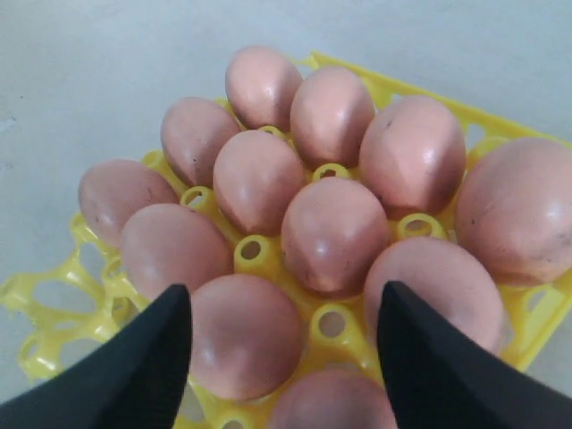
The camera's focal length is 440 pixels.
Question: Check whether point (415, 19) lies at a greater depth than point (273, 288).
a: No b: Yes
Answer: b

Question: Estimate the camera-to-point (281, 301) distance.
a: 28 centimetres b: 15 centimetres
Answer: b

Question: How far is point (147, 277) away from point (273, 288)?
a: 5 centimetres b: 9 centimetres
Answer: a

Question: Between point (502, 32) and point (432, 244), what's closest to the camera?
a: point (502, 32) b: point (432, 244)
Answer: b

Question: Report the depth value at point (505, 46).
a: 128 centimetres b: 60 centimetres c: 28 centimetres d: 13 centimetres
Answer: c

